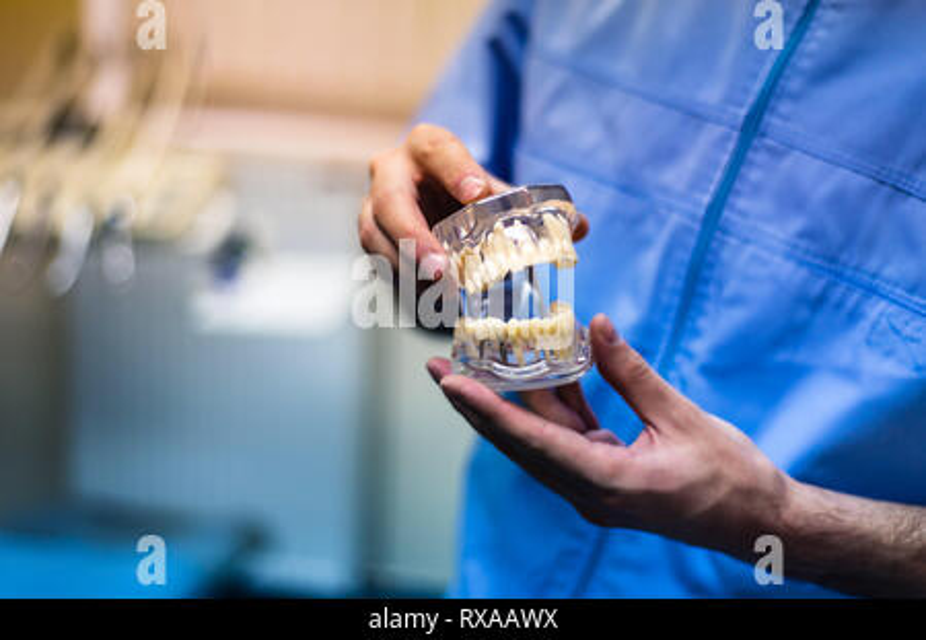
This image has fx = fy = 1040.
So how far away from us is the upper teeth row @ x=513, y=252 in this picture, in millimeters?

473 mm

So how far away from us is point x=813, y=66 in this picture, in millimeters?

520 mm

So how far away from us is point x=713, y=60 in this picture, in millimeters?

559 mm

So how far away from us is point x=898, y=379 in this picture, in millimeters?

490 mm

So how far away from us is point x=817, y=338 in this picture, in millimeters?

520 mm

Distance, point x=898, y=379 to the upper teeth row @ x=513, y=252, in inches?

7.6 in

